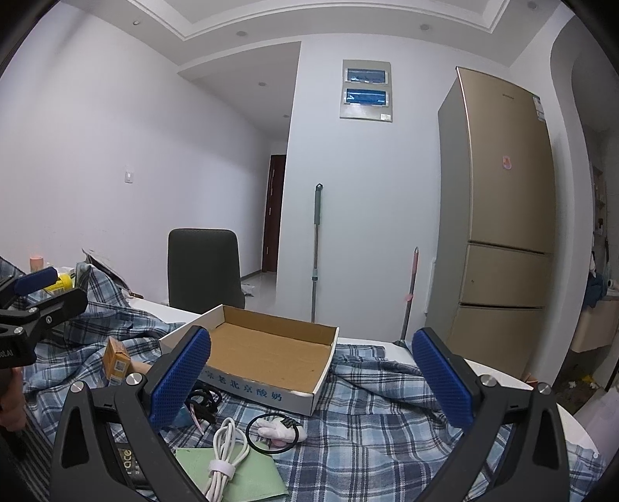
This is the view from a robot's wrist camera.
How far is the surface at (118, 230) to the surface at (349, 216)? 1.73 m
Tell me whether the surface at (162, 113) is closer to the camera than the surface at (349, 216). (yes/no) No
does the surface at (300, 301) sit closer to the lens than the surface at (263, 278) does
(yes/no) Yes
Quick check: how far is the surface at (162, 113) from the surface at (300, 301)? 2.05 m
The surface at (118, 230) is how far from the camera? 1.43 m
